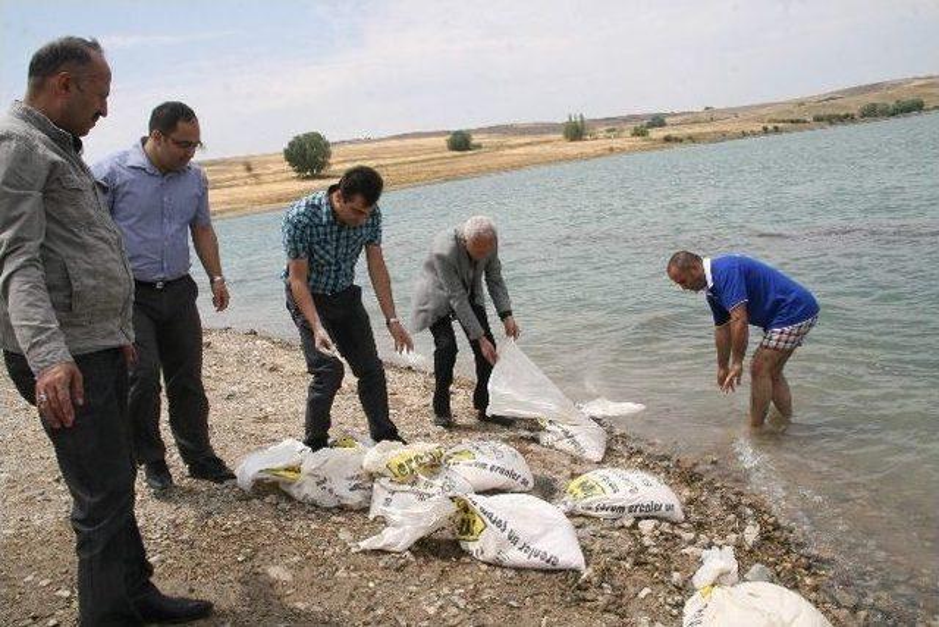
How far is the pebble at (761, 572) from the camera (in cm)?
353.7
